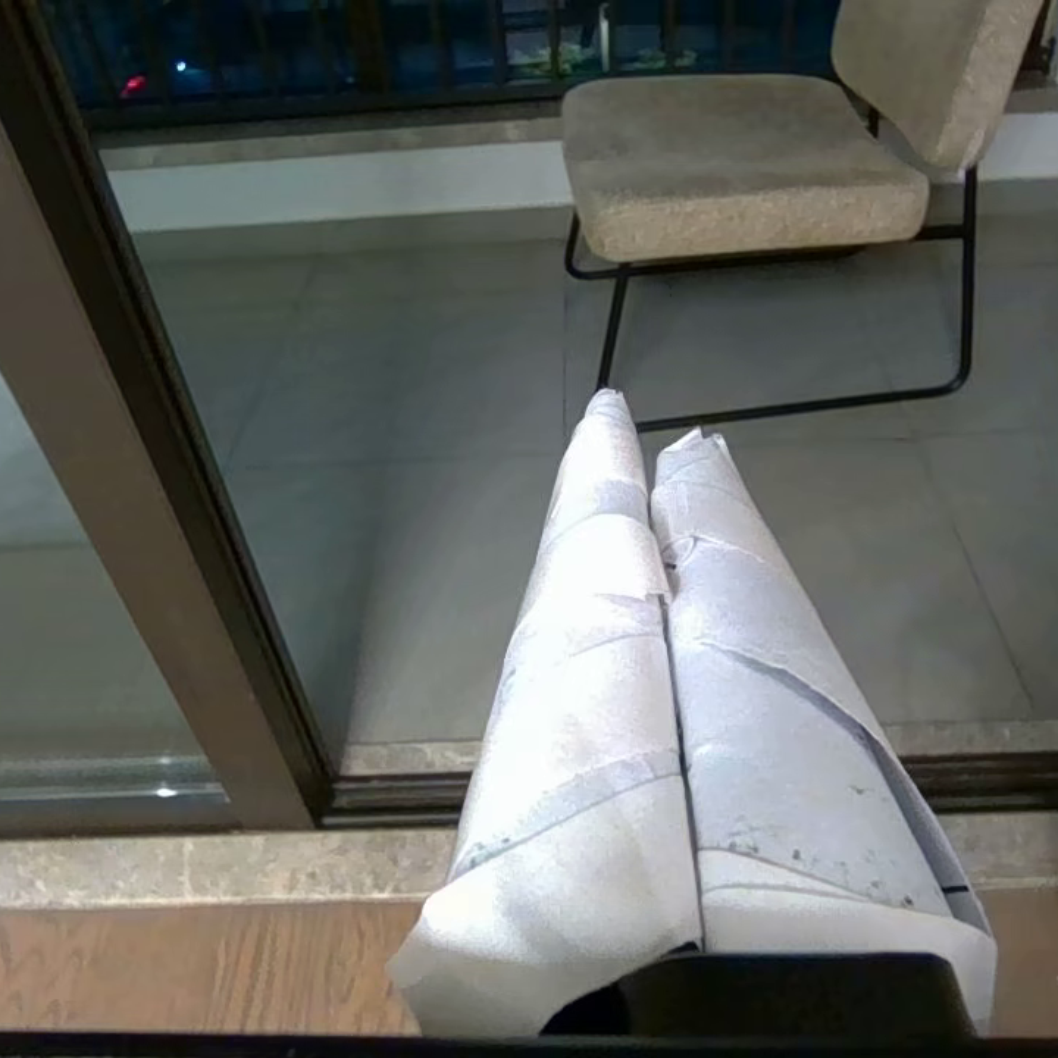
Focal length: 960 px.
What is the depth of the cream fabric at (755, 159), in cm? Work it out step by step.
Physical size ≈ 52.2 cm
Opposite edges: (568, 174), (887, 149)
Size in pixels = sqrt((887 - 568)^2 + (174 - 149)^2) = 320 px
Distance from the camera = focal length * physical size / size in pixels = 960 * 52.2 / 320 = 156.6 cm
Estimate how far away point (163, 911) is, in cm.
104.4
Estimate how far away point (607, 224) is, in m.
1.430
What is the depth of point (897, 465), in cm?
158.0
